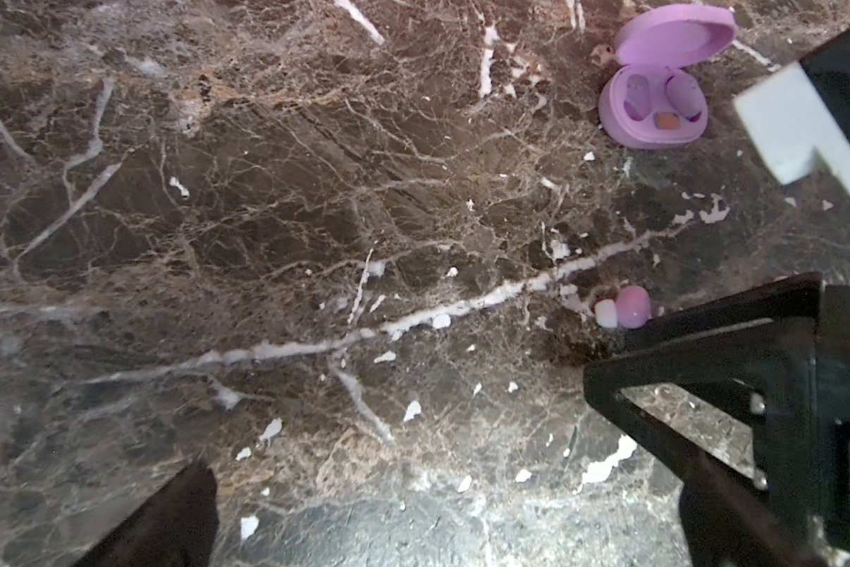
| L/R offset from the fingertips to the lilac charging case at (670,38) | Right 111 millimeters. |
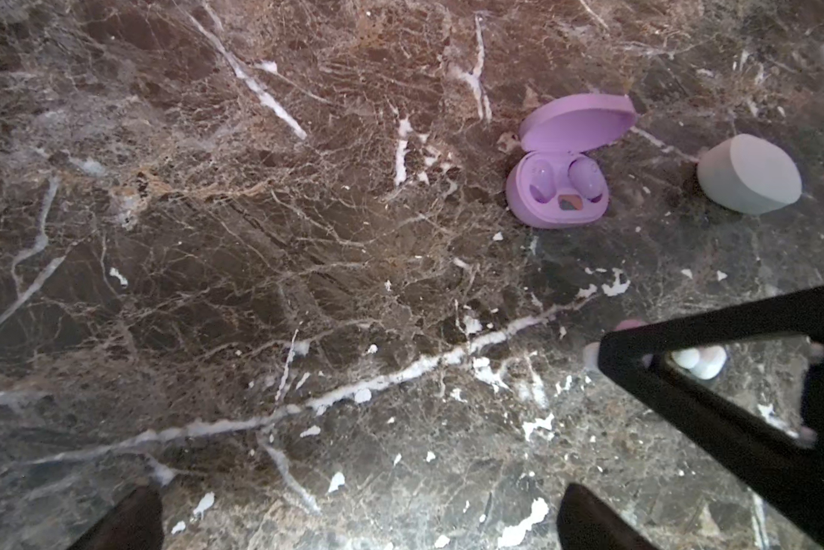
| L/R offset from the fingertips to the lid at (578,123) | Right 115 millimeters. |
